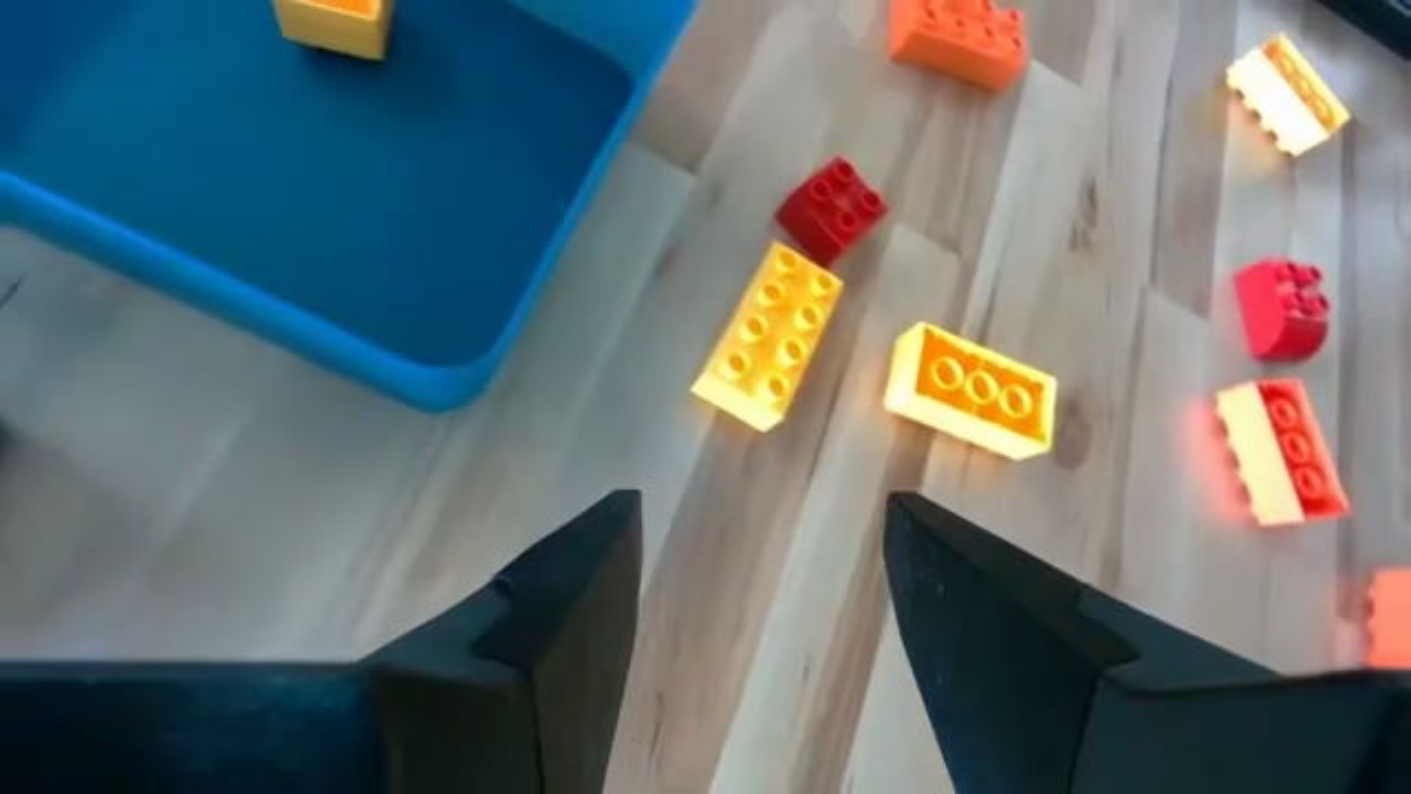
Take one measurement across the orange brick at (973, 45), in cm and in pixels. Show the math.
Physical size ≈ 6.8 cm
Edge pixels: (891, 45), (1026, 45)
Size in the image = 1026 - 891 = 135 px
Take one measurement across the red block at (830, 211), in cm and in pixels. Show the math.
Physical size ≈ 3.0 cm
Edge pixels: (805, 184), (857, 240)
Size in the image = √((857 - 805)² + (240 - 184)²) = 76 px
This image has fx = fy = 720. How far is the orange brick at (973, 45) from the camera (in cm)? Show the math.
Depth = focal length · physical size / size in the image = 720 · 6.8 / 135 = 36.3 cm
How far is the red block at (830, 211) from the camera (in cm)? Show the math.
Depth = focal length · physical size / size in the image = 720 · 3.0 / 76 = 28.4 cm
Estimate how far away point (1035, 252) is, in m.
0.336
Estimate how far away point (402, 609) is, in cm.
21.5
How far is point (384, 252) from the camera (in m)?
0.244
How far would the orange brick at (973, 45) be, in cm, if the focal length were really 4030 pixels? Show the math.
Depth = focal length · physical size / size in the image = 4030 · 6.8 / 135 = 203.0 cm
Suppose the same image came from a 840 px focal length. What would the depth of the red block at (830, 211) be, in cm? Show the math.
Depth = focal length · physical size / size in the image = 840 · 3.0 / 76 = 33.2 cm
